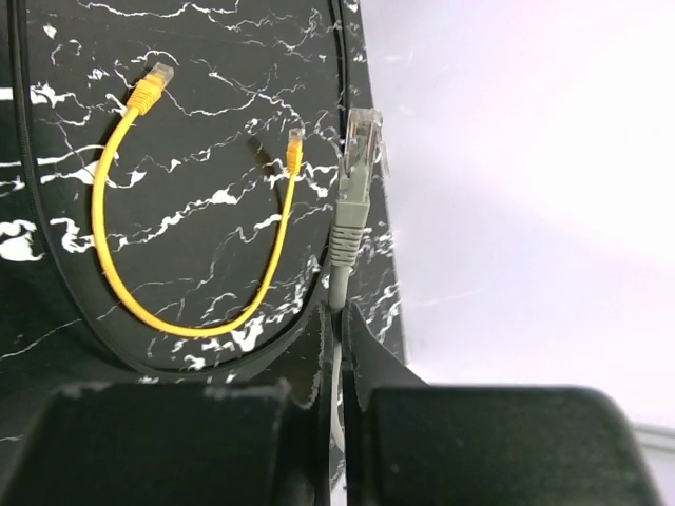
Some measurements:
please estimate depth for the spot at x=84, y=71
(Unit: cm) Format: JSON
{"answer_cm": 24.7}

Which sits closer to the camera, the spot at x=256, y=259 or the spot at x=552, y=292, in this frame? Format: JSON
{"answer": "spot at x=256, y=259"}

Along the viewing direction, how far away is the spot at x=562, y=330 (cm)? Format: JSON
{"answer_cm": 59.1}

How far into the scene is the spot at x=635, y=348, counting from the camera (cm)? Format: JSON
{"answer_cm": 55.1}

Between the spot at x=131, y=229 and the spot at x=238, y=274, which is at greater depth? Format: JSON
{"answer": "spot at x=238, y=274"}

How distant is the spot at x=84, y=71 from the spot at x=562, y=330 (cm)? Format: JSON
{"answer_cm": 62.4}

